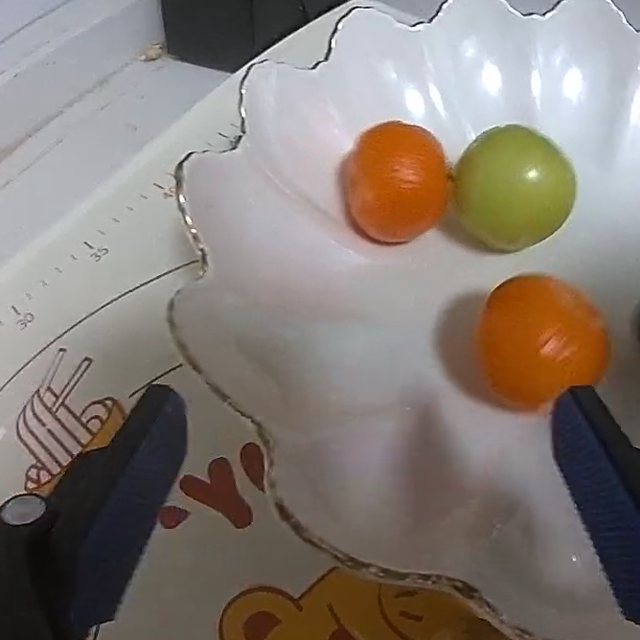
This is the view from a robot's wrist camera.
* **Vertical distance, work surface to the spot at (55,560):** 0.119 meters
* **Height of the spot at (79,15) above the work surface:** 0.052 meters
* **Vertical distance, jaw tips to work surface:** 0.072 meters
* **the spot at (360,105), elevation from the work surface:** 0.043 meters
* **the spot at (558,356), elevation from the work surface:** 0.044 meters
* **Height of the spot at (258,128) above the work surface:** 0.058 meters
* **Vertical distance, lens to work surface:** 0.191 meters
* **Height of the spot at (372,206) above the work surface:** 0.034 meters
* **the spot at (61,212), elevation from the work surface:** 0.000 meters
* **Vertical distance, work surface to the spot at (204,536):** 0.000 meters
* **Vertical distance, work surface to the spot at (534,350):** 0.044 meters
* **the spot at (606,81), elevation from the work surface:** 0.039 meters
